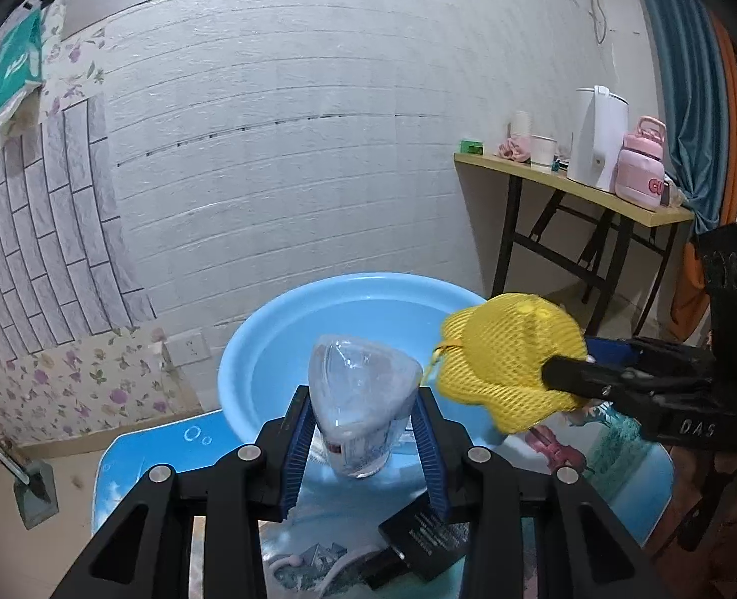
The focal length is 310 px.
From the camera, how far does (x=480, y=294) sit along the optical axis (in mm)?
1130

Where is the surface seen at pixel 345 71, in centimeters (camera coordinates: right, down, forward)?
(-4.9, -53.8, 57.9)

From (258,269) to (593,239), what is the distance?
88.1 centimetres

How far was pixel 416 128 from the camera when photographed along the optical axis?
2.366ft

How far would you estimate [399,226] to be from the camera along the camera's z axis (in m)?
0.846

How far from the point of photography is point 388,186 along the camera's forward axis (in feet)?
2.537

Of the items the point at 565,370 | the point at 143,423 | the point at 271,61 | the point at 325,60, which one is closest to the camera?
the point at 565,370

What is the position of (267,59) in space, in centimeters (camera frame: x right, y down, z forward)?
(-21.5, -52.9, 49.5)

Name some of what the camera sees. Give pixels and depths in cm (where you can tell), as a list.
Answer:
- light blue basin (270, 351): 28.4 cm
- clear plastic bottle (360, 401)
- side table (586, 195): 47.3 cm
- small picture-printed table (626, 476)

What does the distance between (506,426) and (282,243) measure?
26.91 inches

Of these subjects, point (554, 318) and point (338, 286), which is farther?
point (338, 286)

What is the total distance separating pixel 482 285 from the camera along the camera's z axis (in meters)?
1.114

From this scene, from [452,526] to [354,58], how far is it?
841 millimetres

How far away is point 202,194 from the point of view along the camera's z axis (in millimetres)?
587

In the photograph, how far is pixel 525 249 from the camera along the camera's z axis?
3.760ft

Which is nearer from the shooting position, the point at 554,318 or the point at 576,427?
the point at 554,318

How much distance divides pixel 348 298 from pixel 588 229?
1.331 metres

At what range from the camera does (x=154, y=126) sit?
0.460m
